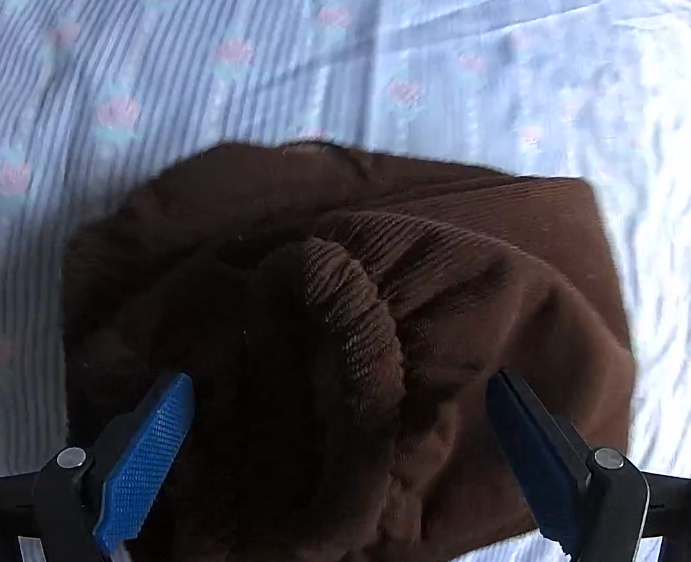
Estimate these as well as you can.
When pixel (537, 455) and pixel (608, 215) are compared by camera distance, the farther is pixel (608, 215).
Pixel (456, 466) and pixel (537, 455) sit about 5.2 cm from each other.
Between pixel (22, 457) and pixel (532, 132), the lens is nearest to pixel (22, 457).
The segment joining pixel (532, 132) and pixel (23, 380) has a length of 35.3 cm.
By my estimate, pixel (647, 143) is 32.7 cm from the camera.
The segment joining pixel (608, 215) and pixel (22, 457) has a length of 44.1 cm.
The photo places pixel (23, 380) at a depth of 15.8 cm.
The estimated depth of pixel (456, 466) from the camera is 12.6 cm.
